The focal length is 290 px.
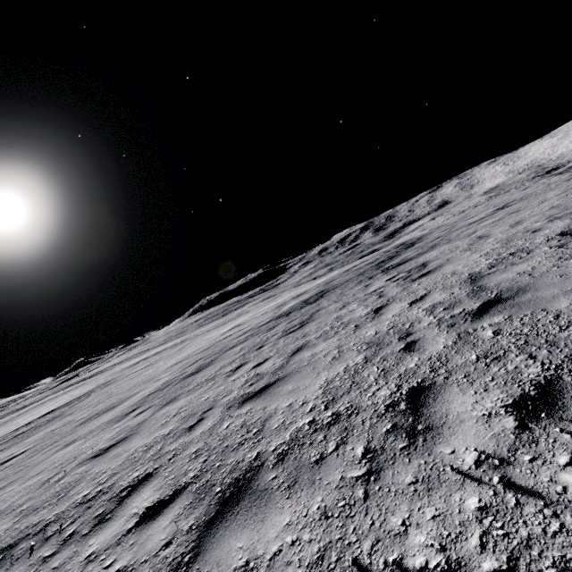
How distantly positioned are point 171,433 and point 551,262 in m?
7.57

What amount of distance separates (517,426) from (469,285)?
4.07 m

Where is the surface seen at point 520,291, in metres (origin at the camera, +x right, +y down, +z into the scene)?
(3.60, 0.09, 4.38)

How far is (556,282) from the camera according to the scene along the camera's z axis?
13.6 feet

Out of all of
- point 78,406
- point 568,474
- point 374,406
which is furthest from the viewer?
point 78,406

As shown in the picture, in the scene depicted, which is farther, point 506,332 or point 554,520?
point 506,332

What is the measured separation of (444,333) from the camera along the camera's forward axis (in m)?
4.23

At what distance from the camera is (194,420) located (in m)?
5.64

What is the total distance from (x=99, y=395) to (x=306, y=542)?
1988 cm

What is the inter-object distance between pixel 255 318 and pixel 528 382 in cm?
1684

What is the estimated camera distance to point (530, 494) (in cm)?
176

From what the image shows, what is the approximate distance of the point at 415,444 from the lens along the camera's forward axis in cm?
254

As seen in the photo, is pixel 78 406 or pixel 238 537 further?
pixel 78 406

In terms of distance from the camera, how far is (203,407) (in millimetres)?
6172

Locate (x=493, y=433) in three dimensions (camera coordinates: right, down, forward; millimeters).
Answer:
(1653, 1177, 2275)

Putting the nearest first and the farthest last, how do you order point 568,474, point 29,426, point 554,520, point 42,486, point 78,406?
point 554,520 < point 568,474 < point 42,486 < point 78,406 < point 29,426

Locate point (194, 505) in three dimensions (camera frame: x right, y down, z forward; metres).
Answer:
(-1.01, 2.42, 3.15)

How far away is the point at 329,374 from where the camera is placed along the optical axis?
15.6 ft

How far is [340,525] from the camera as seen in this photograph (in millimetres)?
2135

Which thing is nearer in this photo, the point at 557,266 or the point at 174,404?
the point at 557,266

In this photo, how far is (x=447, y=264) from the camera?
8312mm

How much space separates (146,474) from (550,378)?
530cm

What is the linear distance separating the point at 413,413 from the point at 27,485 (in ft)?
29.6
